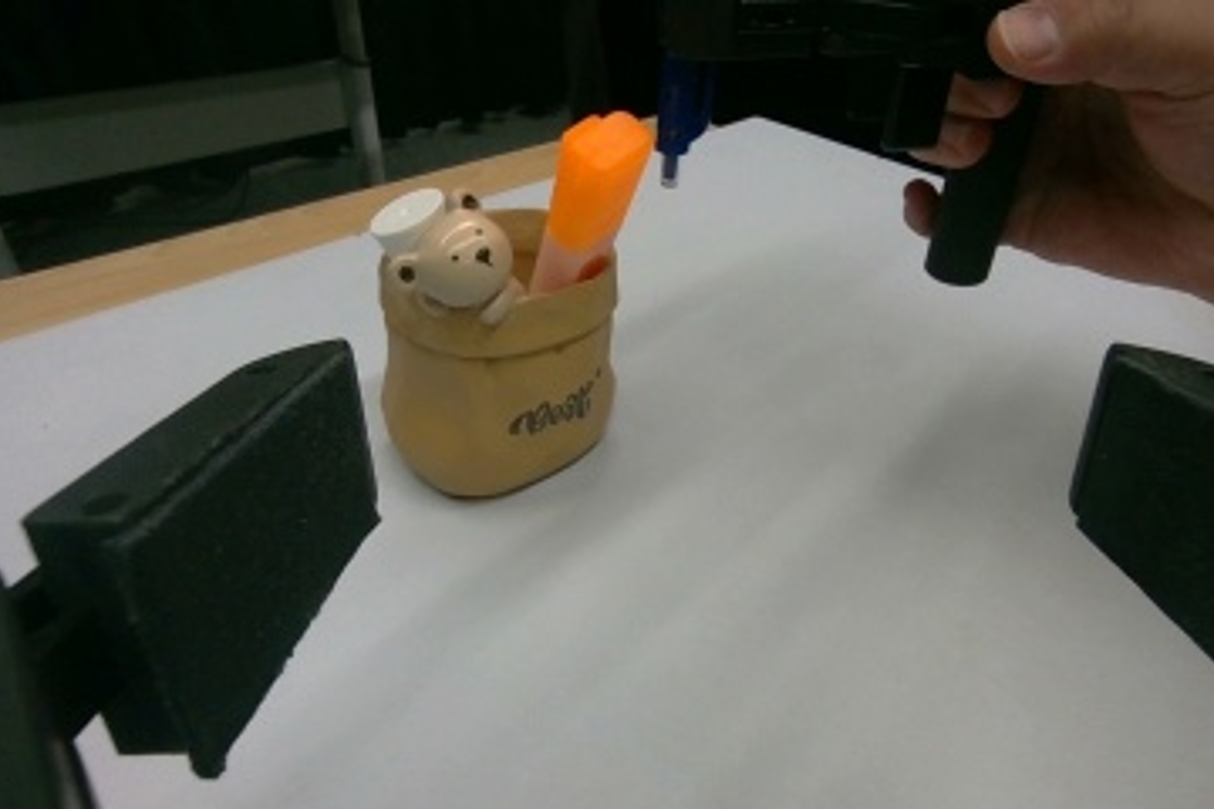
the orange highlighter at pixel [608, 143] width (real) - 2 centimetres
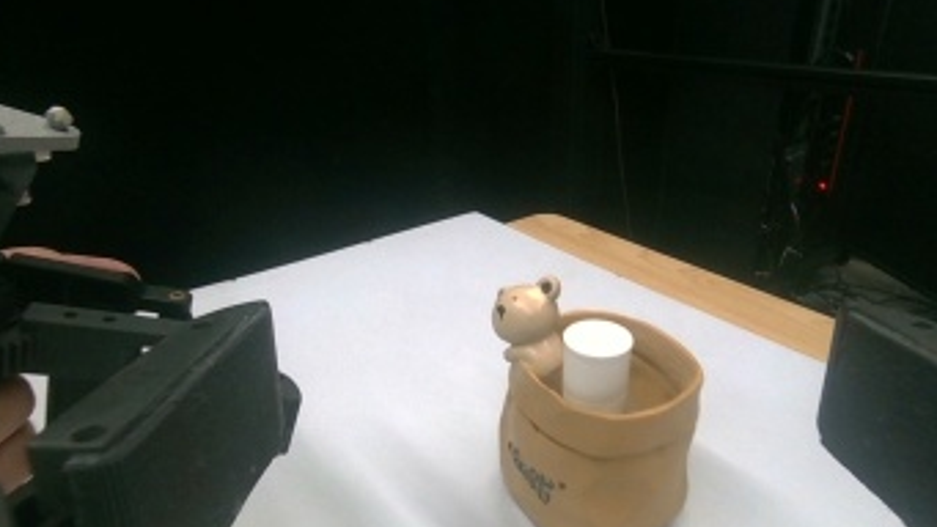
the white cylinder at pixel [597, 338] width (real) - 2 centimetres
